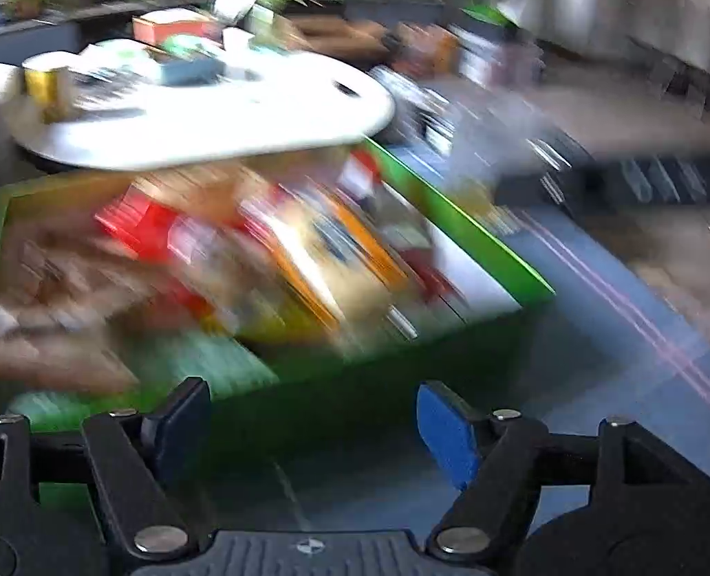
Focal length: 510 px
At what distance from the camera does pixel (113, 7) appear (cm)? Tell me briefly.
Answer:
Relative to the camera, pixel (113, 7) sits at a depth of 183.2cm.
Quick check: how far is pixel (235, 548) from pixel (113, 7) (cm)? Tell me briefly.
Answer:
From pixel (235, 548) to pixel (113, 7) it is 240.4cm.
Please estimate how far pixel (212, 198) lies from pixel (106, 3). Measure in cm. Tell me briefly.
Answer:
Pixel (212, 198) and pixel (106, 3) are 226.9cm apart.
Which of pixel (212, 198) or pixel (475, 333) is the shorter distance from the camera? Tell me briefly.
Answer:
Between pixel (212, 198) and pixel (475, 333), the one closer to the camera is pixel (475, 333).
